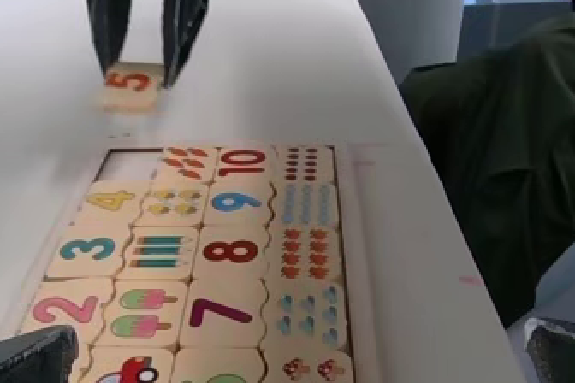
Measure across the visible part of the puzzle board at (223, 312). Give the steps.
Physical size ≈ 12.6 cm
Opposite edges: (9, 315), (371, 311)
Size in pixels = √((371 - 9)² + (315 - 311)²) = 362 px
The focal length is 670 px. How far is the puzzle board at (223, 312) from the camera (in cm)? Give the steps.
Depth = focal length × physical size / size in pixels = 670 × 12.6 / 362 = 23.3 cm
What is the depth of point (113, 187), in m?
0.301
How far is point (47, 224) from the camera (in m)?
0.288
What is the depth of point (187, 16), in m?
0.340
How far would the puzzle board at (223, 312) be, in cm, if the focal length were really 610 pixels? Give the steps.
Depth = focal length × physical size / size in pixels = 610 × 12.6 / 362 = 21.2 cm
